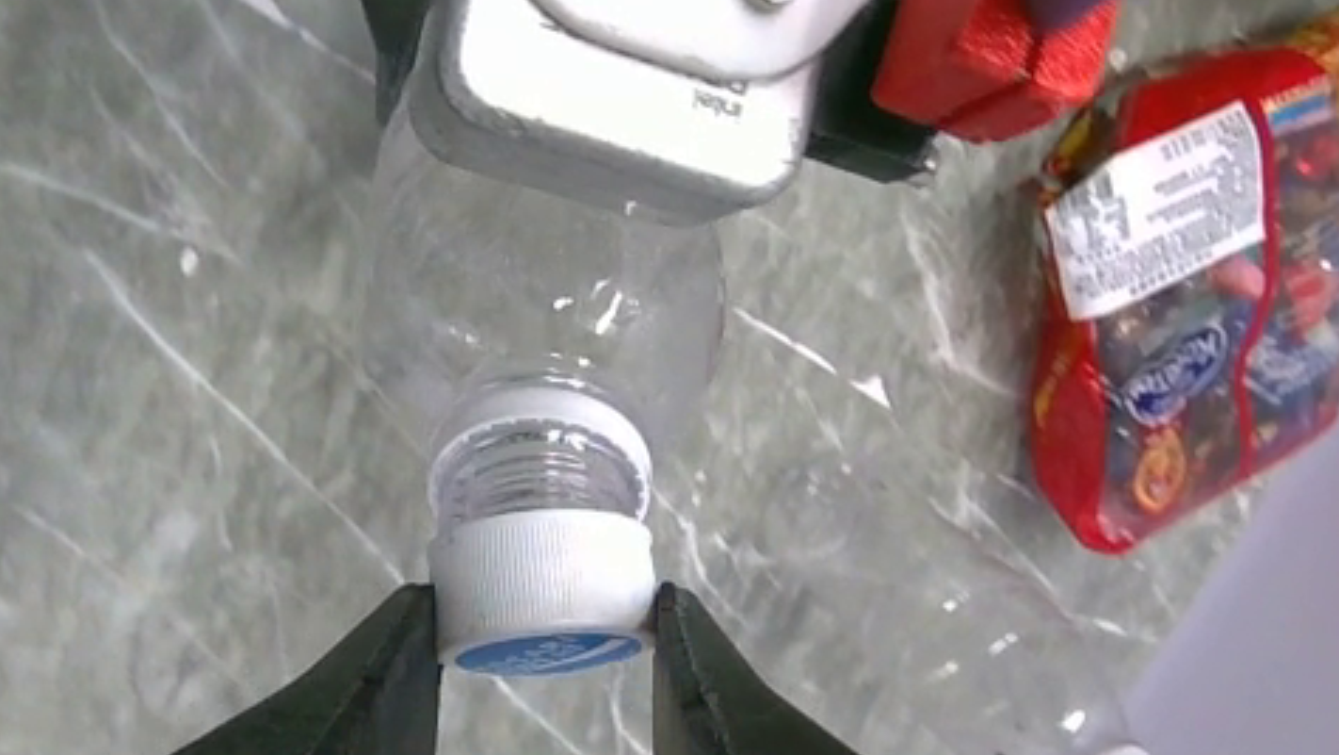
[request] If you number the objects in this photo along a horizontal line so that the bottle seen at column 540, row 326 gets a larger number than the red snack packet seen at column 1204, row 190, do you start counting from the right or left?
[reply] right
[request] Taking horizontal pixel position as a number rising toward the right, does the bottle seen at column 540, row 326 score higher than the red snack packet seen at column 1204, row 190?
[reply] no
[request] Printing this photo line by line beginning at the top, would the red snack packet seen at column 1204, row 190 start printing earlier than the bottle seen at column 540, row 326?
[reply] yes
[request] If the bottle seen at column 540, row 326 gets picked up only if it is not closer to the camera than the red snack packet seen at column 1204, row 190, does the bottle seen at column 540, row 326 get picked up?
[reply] no
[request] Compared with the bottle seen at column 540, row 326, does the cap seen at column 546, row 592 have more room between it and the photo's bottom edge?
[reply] no
